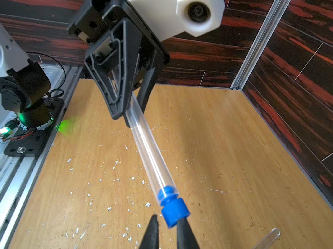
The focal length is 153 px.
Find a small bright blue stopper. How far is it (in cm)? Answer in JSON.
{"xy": [172, 210], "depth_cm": 10.3}
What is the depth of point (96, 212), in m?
0.309
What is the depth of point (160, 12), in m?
0.146
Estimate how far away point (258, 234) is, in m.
0.326
